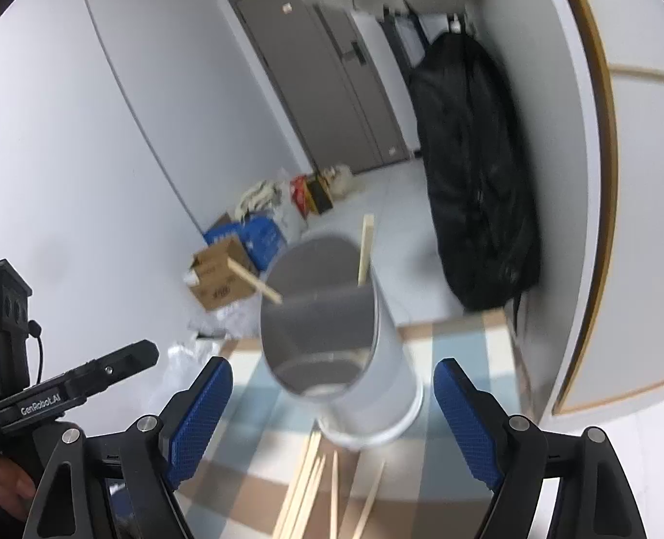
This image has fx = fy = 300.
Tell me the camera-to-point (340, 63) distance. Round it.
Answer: 77 inches.
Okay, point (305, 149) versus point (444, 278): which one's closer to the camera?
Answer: Point (444, 278).
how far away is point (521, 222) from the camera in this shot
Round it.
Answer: 14 inches.
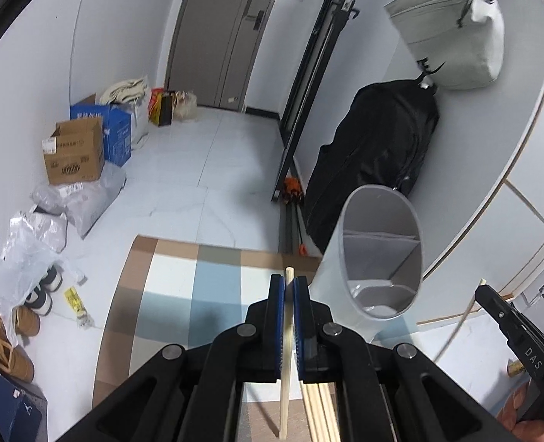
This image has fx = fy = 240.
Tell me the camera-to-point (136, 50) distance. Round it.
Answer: 48 inches.
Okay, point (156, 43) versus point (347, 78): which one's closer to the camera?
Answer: Point (347, 78).
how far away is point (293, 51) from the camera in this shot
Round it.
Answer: 73 inches.
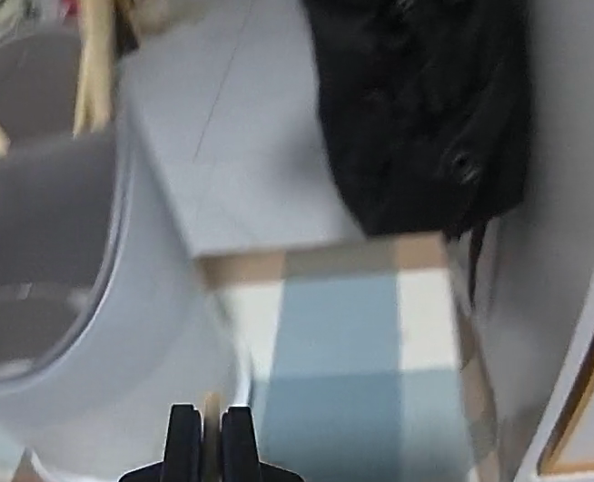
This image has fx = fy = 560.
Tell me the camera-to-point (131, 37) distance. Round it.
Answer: 72 inches.
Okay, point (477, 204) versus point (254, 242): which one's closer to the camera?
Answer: Point (477, 204).
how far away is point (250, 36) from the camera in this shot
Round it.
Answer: 68 inches.
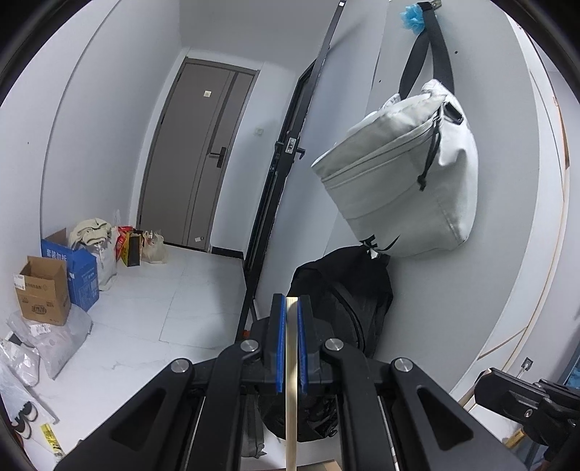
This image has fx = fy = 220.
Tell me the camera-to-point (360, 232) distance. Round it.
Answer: 11 inches.
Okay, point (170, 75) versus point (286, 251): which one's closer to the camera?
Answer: Point (286, 251).
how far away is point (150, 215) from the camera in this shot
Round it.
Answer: 79 inches.
